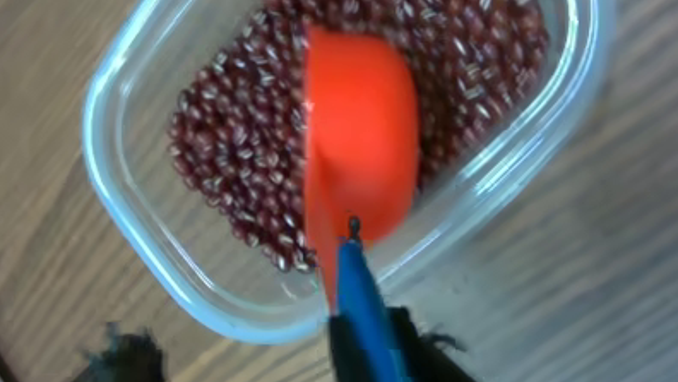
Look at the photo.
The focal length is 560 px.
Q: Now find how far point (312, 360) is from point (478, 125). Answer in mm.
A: Approx. 132 millimeters
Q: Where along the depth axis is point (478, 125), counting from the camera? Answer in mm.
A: Approx. 186 millimeters
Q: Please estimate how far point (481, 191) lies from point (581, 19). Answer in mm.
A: Approx. 49 millimeters
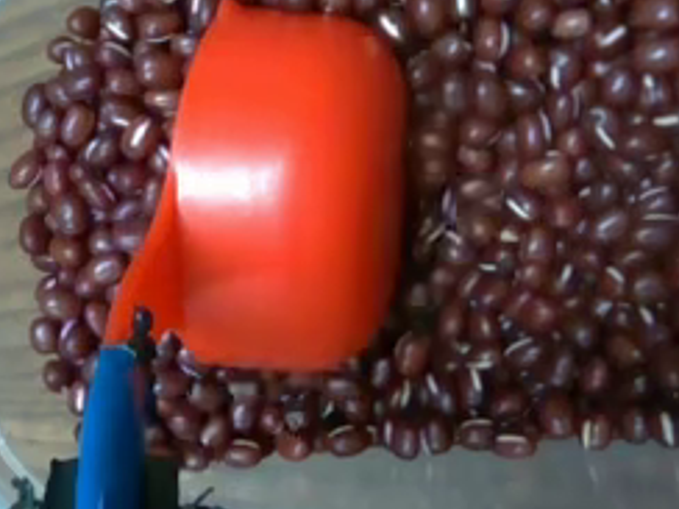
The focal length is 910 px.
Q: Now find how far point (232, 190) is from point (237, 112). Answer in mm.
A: Approx. 12 millimeters
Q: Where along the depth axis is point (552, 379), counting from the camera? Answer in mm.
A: Approx. 155 millimeters
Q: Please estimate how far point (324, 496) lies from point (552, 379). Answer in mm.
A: Approx. 67 millimeters
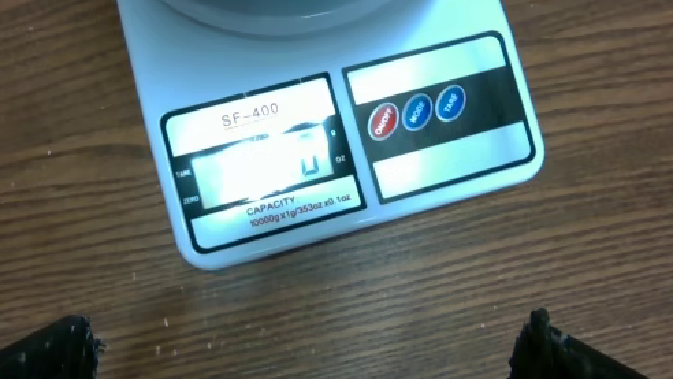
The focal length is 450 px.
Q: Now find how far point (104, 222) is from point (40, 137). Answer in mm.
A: Approx. 47 millimeters
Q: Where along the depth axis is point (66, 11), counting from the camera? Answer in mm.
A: Approx. 193 millimeters
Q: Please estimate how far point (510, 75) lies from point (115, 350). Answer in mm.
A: Approx. 194 millimeters
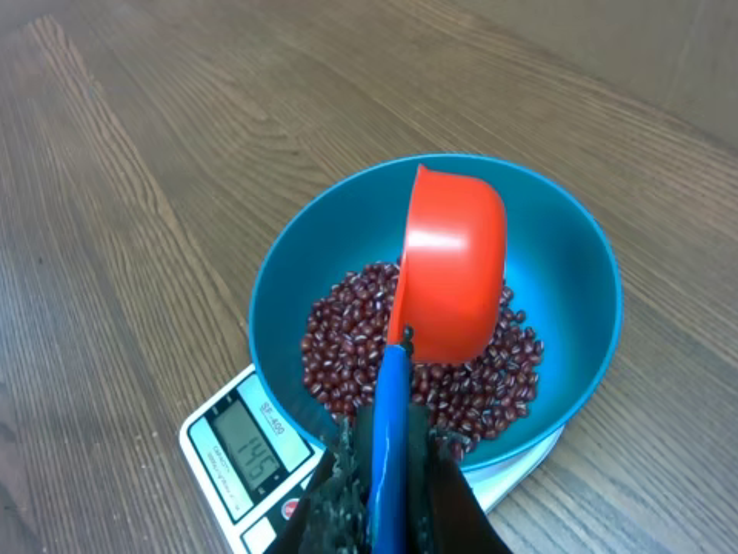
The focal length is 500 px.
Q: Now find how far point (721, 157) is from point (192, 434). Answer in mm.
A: Approx. 422 millimeters
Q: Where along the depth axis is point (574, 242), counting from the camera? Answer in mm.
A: Approx. 238 millimeters
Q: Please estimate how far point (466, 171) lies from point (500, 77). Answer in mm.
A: Approx. 252 millimeters
